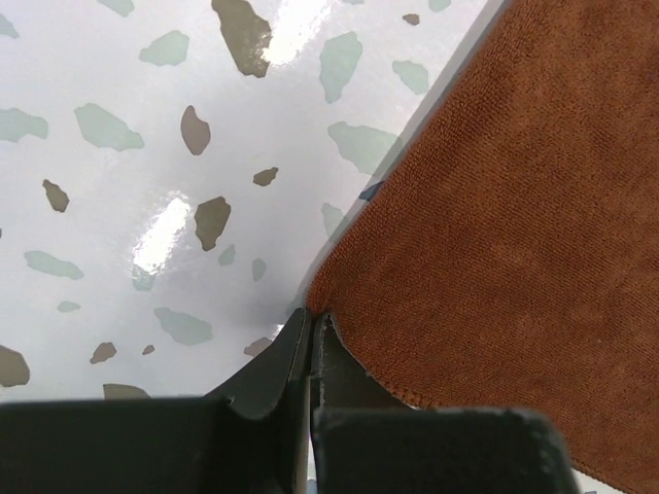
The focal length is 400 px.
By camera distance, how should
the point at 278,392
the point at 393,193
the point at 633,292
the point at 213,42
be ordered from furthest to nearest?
the point at 633,292 > the point at 393,193 > the point at 213,42 > the point at 278,392

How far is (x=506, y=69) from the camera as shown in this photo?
12.7cm

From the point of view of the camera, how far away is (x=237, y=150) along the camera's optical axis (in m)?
0.13

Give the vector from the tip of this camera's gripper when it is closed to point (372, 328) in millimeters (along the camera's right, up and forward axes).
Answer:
(22, -5, 4)

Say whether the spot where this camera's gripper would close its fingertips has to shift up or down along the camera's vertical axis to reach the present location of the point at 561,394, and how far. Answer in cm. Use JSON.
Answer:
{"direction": "down", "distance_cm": 3.9}

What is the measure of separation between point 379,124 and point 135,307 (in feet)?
0.35

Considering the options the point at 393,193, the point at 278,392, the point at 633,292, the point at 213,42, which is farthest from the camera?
the point at 633,292

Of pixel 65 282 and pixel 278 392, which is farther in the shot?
pixel 65 282

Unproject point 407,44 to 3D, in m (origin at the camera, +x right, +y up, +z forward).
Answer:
(0.022, 0.064, 0.125)

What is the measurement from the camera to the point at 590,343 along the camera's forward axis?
169mm

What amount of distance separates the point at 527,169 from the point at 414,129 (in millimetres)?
43

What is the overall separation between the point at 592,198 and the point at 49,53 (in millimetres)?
182

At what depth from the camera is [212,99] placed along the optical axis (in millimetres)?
122

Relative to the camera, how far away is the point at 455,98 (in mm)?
129

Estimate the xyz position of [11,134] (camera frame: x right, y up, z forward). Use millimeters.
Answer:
(-96, 34, 117)

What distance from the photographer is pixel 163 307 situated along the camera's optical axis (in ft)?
0.47

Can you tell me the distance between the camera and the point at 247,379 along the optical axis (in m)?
0.08

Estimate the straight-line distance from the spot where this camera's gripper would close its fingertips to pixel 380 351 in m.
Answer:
0.03

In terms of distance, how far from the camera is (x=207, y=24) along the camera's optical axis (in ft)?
0.38

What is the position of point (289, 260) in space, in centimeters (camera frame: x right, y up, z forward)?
(-1.7, -0.4, 14.4)

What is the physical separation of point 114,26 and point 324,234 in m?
0.09

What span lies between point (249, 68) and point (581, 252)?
136 millimetres

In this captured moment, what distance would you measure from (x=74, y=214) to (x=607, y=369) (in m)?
0.22

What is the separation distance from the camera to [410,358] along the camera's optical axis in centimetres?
15.8

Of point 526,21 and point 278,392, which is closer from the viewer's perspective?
point 278,392

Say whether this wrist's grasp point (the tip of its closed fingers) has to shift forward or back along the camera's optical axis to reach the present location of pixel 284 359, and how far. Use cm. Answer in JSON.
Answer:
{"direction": "back", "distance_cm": 5.4}
